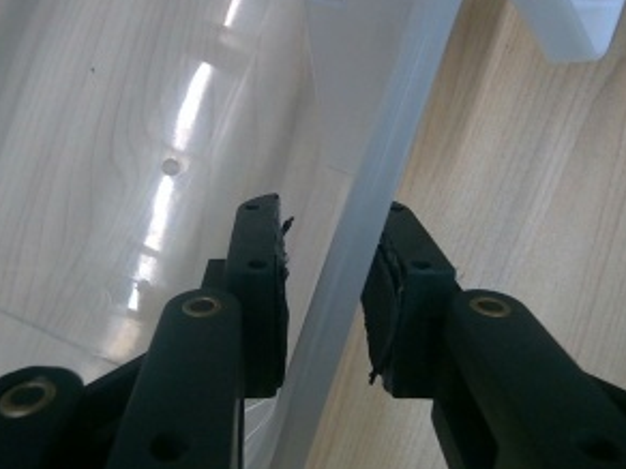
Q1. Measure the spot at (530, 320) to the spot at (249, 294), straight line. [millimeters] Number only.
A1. 45

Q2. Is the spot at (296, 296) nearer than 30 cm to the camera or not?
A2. Yes.

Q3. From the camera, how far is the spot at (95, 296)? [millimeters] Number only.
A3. 163

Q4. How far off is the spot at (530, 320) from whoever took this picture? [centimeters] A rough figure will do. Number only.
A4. 7

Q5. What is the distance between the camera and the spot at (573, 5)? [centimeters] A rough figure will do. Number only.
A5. 10

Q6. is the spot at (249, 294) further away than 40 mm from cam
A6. Yes.

